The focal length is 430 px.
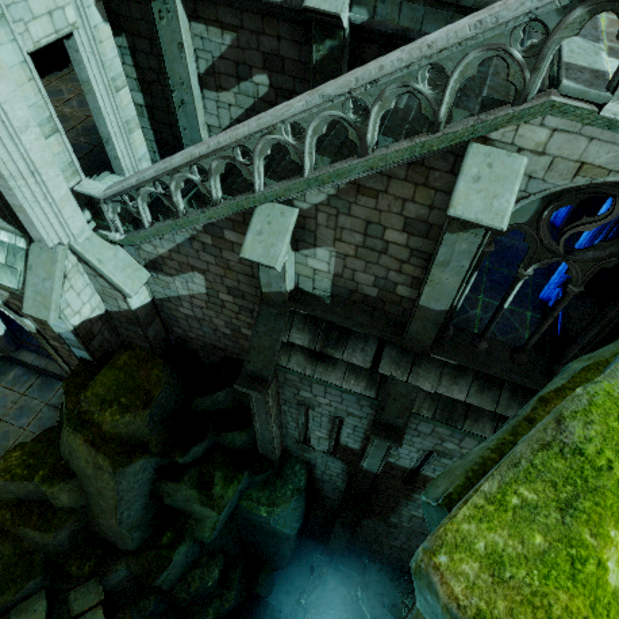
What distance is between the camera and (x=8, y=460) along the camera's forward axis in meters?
11.8

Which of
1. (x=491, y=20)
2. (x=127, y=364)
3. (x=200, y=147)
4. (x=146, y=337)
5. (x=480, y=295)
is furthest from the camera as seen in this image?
(x=146, y=337)

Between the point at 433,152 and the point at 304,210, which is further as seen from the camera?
the point at 304,210

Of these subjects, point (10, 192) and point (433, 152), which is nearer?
point (433, 152)

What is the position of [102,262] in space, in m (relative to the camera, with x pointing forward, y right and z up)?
(10.44, -4.69, 1.13)

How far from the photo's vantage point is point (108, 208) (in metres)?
9.55

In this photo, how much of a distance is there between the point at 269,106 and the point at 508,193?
19.5ft

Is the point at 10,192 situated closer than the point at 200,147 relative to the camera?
No

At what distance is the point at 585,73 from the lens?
4421 mm

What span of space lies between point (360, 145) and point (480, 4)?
9.20 ft

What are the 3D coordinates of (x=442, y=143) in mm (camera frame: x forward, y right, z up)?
(5295, 1739, 2160)

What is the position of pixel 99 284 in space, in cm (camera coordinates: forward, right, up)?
(1123, -508, 68)

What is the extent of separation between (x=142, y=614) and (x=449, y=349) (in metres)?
11.8

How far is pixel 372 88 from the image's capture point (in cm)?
522

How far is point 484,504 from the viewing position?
2704 mm

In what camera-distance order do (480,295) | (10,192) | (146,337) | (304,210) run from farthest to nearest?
1. (146,337)
2. (480,295)
3. (10,192)
4. (304,210)

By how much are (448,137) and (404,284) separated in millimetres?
3300

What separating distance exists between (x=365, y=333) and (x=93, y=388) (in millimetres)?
6888

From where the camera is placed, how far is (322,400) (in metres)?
11.0

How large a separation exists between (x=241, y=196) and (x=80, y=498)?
9.03 meters

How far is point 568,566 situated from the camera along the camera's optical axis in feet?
7.38

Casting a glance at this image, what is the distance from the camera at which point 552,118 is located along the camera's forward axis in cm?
452

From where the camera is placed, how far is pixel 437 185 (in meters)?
6.05
